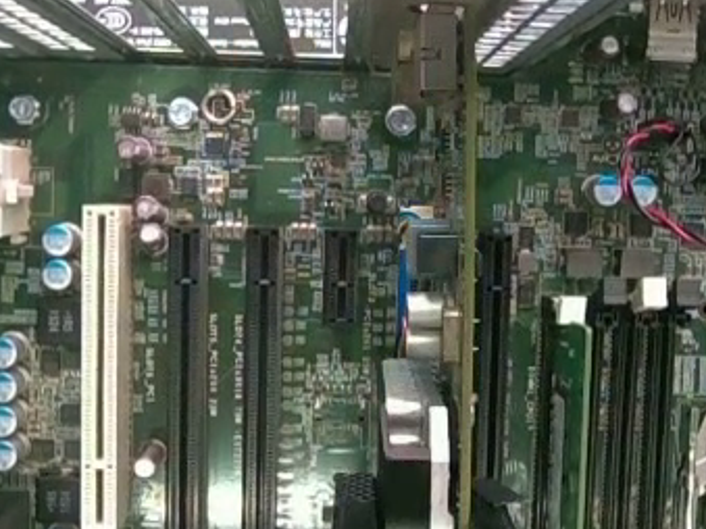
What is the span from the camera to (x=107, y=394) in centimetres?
21.6

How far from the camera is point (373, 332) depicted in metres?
0.226

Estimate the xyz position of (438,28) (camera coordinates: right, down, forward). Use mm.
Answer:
(15, -43, 146)

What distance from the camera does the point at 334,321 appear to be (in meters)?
0.224

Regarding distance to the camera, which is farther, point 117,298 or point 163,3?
point 117,298

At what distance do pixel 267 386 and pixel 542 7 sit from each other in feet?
0.421

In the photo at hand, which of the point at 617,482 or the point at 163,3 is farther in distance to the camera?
the point at 617,482

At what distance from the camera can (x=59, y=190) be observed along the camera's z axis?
221 mm

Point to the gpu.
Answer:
[440,359]

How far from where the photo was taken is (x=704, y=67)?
220 mm

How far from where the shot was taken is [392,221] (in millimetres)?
224

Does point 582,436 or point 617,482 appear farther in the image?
point 617,482

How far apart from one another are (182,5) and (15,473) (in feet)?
0.451

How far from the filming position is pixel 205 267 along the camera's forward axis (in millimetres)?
222

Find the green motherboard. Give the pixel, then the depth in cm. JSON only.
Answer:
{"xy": [261, 171], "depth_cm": 22.3}

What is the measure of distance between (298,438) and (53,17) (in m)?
0.124

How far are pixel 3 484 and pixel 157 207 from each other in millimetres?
86

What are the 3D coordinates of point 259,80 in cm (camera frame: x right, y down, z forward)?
(-2.5, -5.0, 22.1)

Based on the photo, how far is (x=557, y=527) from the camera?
22.7 centimetres
